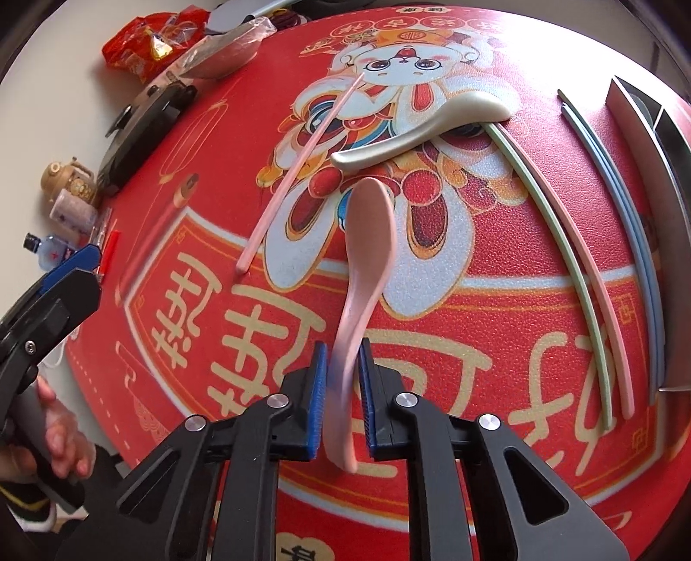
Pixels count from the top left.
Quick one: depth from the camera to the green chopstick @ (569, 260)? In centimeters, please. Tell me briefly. The green chopstick @ (569, 260) sits about 10 cm away.
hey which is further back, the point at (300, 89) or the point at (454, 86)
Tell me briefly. The point at (300, 89), I'd say.
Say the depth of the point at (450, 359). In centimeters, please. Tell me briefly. The camera is 11 cm from the point at (450, 359).
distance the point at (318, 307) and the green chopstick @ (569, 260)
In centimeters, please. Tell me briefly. Best guess: 14 cm.
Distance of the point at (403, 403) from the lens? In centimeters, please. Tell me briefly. Estimated at 8 cm.
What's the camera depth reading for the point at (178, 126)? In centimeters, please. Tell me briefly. It's 33 cm away.
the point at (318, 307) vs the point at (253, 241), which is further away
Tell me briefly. The point at (253, 241), I'd say.
